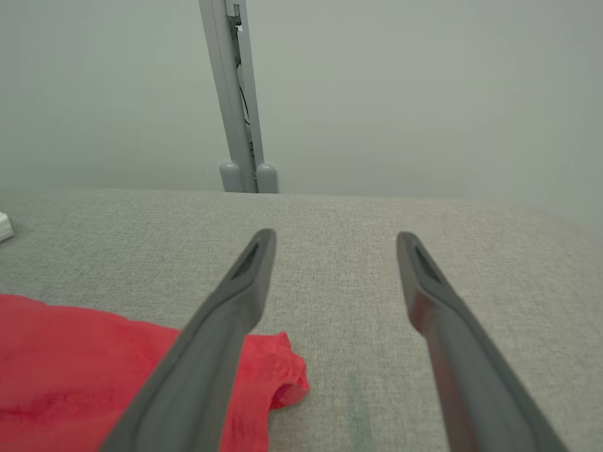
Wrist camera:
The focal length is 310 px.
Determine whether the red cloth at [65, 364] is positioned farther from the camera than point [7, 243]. no
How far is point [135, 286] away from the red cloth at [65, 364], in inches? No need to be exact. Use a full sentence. distance from point [135, 286] to the red cloth at [65, 364] is roughly 3 in
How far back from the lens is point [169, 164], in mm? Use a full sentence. Measured from the camera, point [169, 164] is 631 mm away.
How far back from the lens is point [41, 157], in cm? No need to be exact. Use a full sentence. From where the picture was taken, point [41, 157] is about 66 cm away.
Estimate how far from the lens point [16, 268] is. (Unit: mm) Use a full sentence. Relative to the camera, point [16, 268] sits at a depth of 250 mm.
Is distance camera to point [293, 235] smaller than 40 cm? yes
